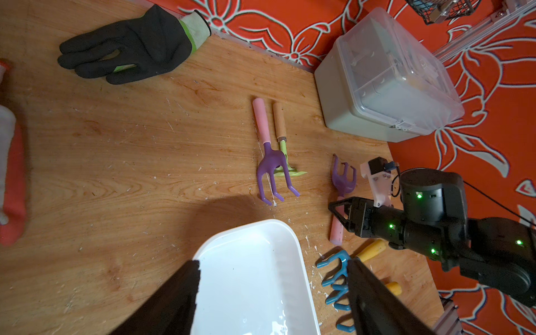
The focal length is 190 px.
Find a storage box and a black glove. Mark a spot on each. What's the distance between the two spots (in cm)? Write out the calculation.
Storage box: pixel (388, 93), depth ≈ 41.2 cm
Black glove: pixel (155, 41), depth ≈ 31.5 cm
Gap across the image ≈ 45.4 cm
Depth gap = 41.2 - 31.5 = 9.7 cm
Total distance = √(gap across the image² + depth gap²) = √(45.4² + 9.7²) = 46.4 cm
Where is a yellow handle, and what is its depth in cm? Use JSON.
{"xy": [378, 246], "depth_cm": 45.6}
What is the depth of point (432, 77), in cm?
45.9
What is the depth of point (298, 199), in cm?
40.2
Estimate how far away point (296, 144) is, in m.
0.450
